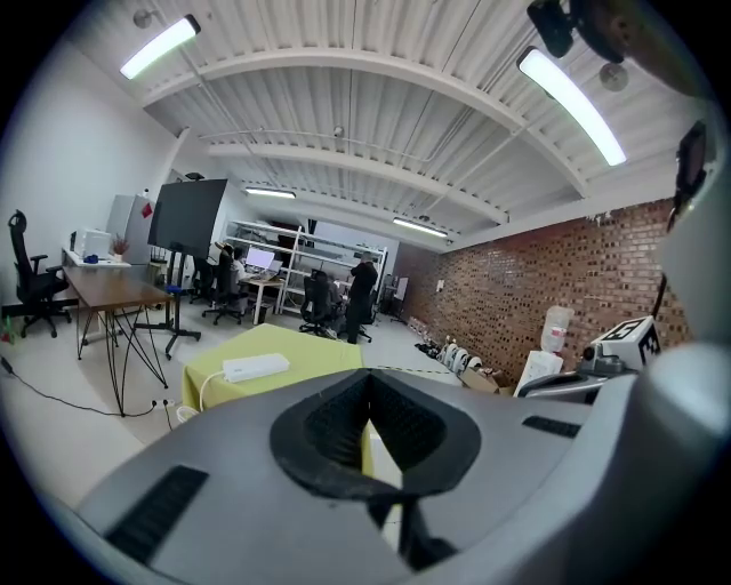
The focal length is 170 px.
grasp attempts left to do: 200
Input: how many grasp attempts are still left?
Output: there are 200 grasp attempts left.
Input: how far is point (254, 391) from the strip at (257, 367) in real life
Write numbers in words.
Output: Nine centimetres
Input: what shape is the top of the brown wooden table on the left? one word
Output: rectangular
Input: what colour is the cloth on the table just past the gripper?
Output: yellow-green
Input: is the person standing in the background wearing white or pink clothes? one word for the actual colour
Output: black
